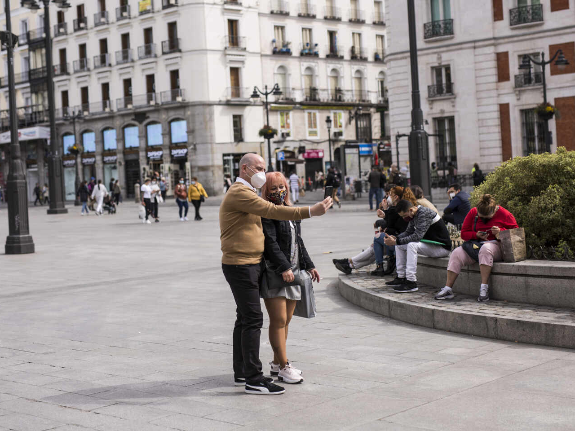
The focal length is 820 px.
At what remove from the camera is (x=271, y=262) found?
5.84 metres

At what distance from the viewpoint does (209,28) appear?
53.6 m

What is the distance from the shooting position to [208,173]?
5350 centimetres

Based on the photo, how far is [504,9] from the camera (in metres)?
35.6

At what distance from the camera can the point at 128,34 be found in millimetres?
57340

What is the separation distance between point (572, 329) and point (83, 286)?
287 inches

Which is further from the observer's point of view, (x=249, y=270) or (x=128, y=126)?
(x=128, y=126)

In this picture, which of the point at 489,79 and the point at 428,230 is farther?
the point at 489,79

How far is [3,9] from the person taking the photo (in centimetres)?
6579

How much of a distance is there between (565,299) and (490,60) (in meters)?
30.5

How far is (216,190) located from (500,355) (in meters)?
47.3

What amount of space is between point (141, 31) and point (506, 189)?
50.4 m

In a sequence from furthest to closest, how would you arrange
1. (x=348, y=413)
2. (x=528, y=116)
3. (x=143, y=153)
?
1. (x=143, y=153)
2. (x=528, y=116)
3. (x=348, y=413)

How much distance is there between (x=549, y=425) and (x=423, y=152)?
1259cm

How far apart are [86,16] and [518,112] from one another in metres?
35.6

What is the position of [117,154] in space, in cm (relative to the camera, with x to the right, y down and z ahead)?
(-1203, -434, 5808)

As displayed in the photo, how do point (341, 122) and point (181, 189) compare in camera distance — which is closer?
point (181, 189)

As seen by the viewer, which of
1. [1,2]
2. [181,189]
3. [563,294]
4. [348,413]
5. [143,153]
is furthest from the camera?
[1,2]

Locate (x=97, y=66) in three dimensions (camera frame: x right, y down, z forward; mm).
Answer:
(-13710, -10731, 59152)

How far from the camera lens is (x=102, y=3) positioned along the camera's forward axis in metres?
58.9

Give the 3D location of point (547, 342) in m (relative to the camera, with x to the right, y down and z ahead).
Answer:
(2.15, 1.05, 6.83)

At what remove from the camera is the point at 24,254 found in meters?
17.2

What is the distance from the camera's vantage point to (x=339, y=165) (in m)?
60.9
